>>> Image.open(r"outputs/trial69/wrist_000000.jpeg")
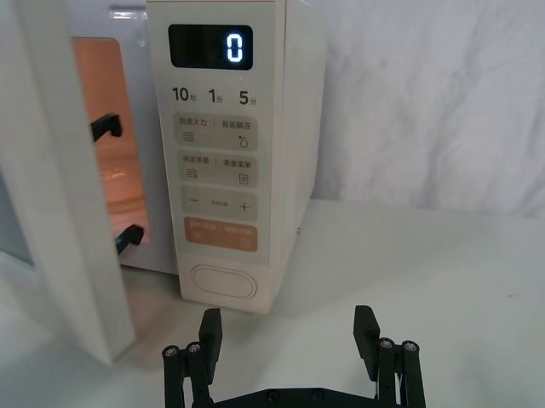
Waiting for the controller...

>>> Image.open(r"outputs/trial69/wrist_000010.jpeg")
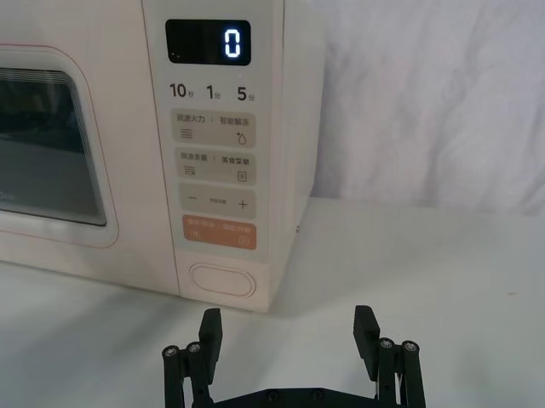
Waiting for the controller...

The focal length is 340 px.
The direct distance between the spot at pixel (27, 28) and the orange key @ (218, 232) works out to 7.2 inches.
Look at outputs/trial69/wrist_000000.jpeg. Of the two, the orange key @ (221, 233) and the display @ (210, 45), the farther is the orange key.
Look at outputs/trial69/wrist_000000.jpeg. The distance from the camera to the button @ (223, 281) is 10.8 inches.
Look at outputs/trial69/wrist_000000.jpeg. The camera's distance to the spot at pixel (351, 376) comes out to 9.8 inches.
